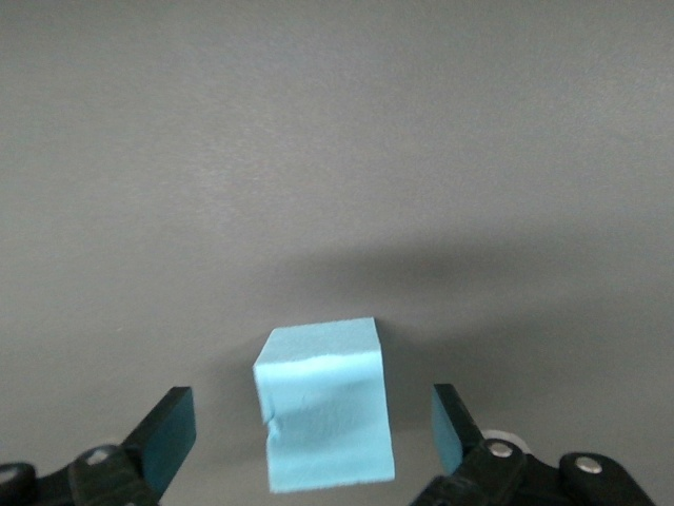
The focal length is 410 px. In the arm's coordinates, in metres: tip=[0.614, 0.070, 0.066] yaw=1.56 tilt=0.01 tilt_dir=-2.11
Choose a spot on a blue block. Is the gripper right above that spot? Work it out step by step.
Blue block: pixel (324, 416)
Going straight down, the gripper lands at: (316, 403)
Error right in the image ≈ 0.004 m
Error up in the image ≈ -0.006 m
Image right, in the arm's axes = (cos(yaw), sin(yaw)) = (cos(1.56), sin(1.56)) = (0.011, 1.000)
Image up, in the arm's axes = (-sin(yaw), cos(yaw)) = (-1.000, 0.011)
Move = error right × image right + error up × image up = 0.004 × (0.011, 1.000) + (-0.006) × (-1.000, 0.011) = (0.006, 0.004) m
Target = tip + move = (0.614, 0.070) + (0.006, 0.004) = (0.620, 0.074) m
Length of the move = √(0.006² + 0.004²) = 0.007 m
Lined up (within 0.02 m)? 0.007 < 0.02, so yes
